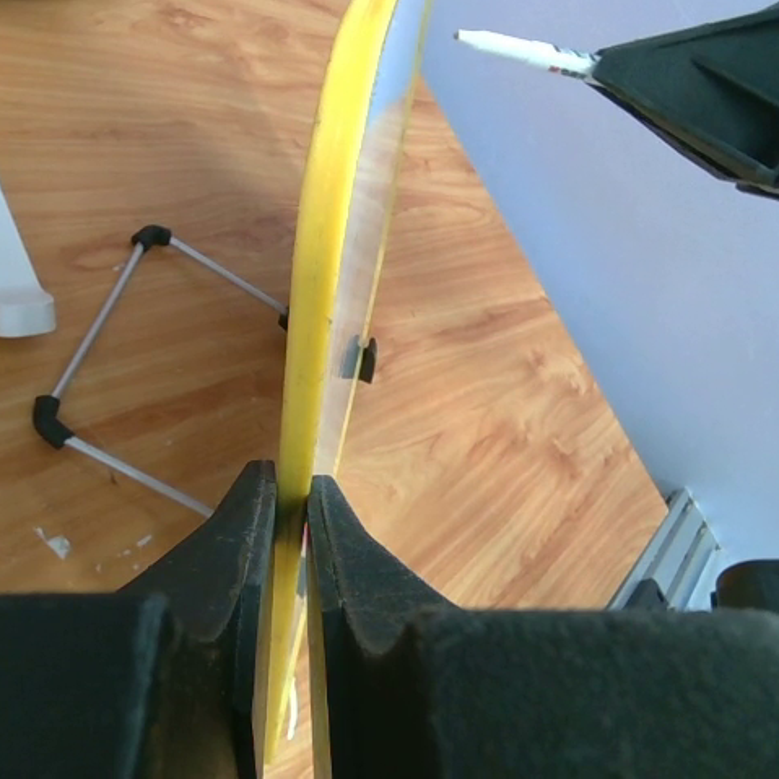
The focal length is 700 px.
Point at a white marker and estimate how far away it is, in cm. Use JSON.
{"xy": [537, 54], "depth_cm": 27.6}
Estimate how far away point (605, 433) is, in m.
0.71
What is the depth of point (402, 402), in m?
0.50
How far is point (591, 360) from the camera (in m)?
0.81
